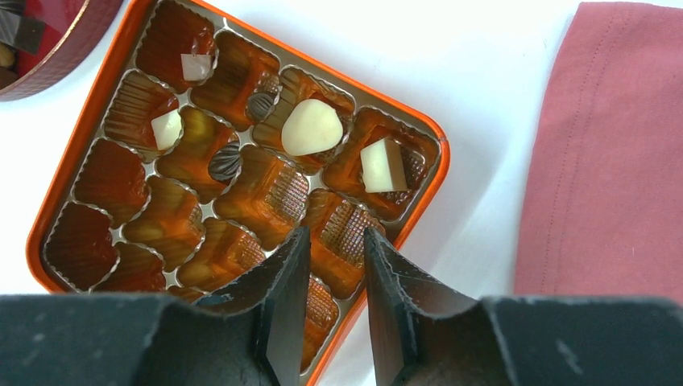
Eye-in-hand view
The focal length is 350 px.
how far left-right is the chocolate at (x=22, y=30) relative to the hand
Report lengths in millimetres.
left by 236 mm
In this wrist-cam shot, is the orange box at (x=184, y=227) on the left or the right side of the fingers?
left
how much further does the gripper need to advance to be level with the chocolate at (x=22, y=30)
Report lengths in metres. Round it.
0.18 m
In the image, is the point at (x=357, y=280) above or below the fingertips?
below
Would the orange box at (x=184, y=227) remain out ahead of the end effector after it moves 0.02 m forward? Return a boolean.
true
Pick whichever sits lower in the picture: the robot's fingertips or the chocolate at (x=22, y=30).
the robot's fingertips
